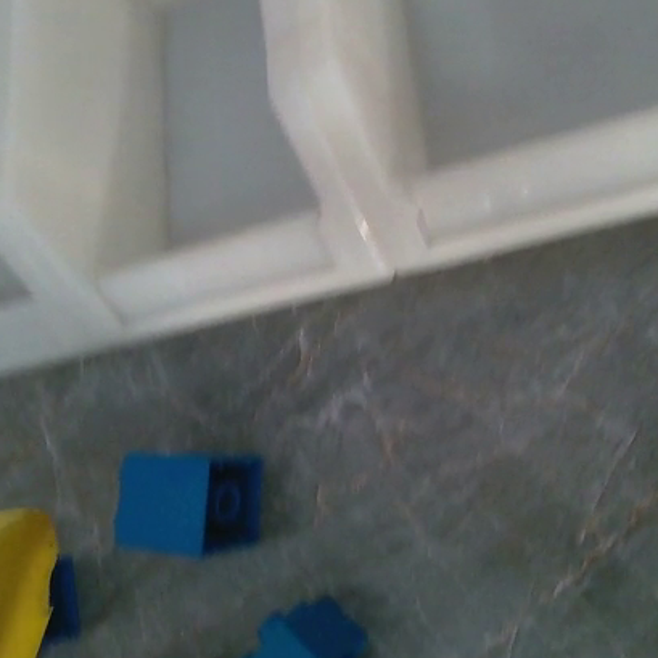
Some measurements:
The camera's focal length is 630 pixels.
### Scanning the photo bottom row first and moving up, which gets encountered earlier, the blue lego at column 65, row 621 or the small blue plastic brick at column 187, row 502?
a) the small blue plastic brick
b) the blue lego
b

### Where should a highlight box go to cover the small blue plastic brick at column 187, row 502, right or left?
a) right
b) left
b

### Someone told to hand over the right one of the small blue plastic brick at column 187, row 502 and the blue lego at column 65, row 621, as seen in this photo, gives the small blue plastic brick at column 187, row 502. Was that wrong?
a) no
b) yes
a

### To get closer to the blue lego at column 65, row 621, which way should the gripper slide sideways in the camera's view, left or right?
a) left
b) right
a

